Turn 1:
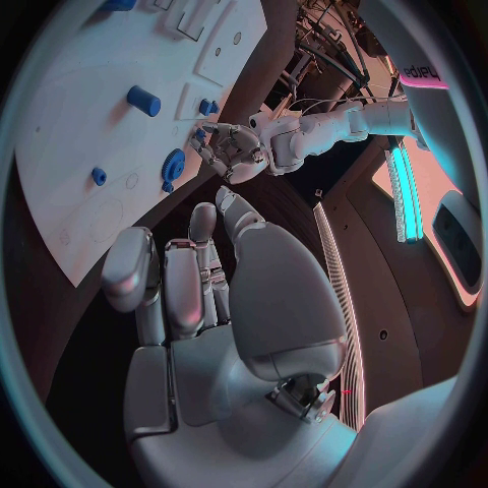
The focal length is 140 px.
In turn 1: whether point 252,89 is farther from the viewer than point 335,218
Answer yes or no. no
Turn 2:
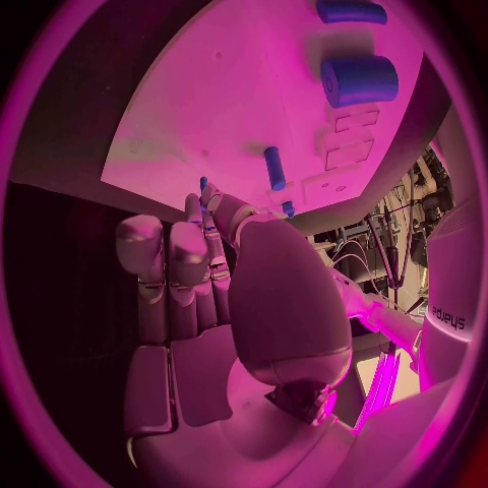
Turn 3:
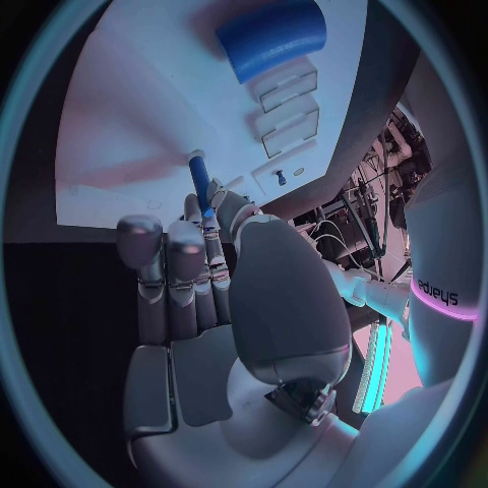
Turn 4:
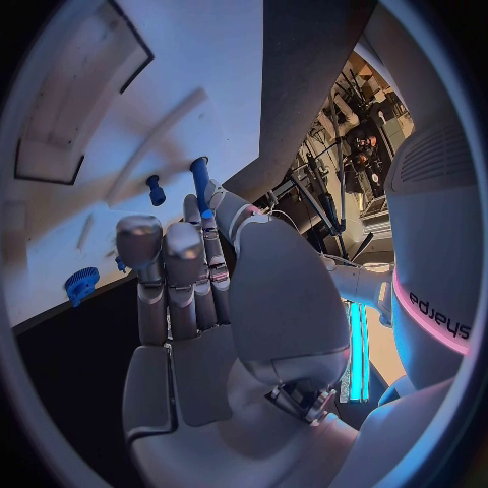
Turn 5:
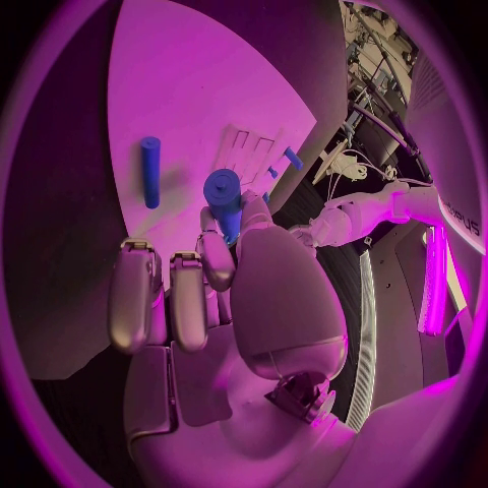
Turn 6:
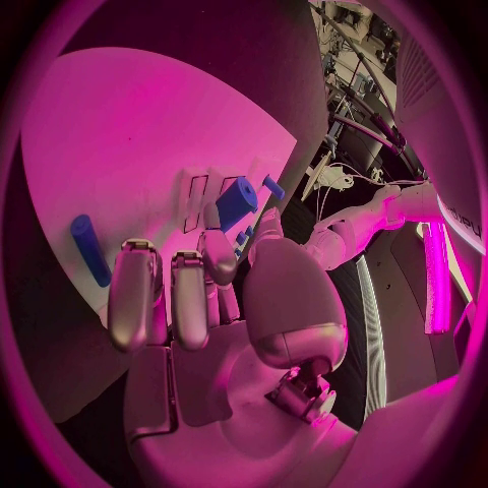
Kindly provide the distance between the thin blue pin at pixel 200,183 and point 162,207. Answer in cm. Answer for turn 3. 12.7 centimeters
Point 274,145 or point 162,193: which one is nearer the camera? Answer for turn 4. point 162,193
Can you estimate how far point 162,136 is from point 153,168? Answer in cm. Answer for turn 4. 2.6 centimeters
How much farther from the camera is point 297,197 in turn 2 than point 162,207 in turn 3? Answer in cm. 6.4 centimeters
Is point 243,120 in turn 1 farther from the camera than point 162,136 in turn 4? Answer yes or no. yes
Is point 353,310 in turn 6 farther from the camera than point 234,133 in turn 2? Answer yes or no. yes
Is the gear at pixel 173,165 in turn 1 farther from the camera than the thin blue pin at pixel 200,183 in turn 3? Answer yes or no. yes
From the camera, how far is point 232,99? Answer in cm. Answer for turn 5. 9.9 centimeters
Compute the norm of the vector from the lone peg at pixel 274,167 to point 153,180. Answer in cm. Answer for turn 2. 16.4 centimeters
